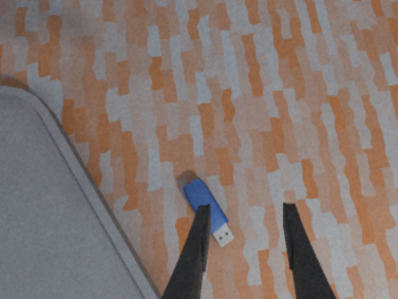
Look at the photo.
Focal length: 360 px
Operator: If the hand keeps moving straight where it points, how far until the fingertips are level with the plug near (x=219, y=218) (m)? Answer in JSON.
Robot: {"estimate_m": 0.088}
Operator: Sideways distance, fingertips to the plug near (x=219, y=218) (m)? Answer in JSON. Count left as positive.
Robot: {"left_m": 0.020}
